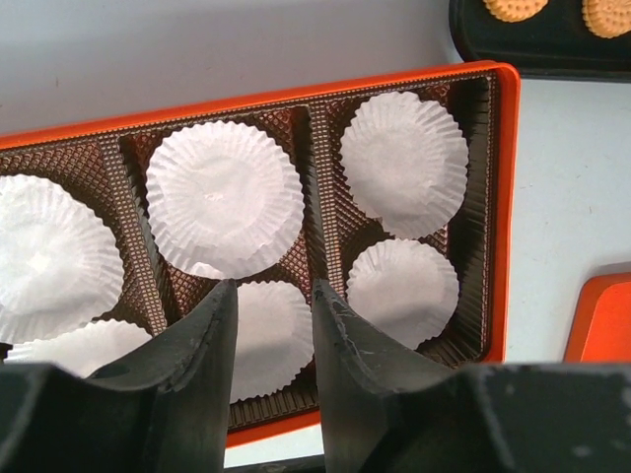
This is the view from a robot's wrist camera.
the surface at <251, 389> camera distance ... 28.2 centimeters.
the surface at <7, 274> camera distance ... 22.7 centimeters.
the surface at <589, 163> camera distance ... 33.4 centimeters.
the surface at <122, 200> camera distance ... 20.2 centimeters.
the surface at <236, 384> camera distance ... 28.1 centimeters.
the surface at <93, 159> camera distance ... 22.6 centimeters.
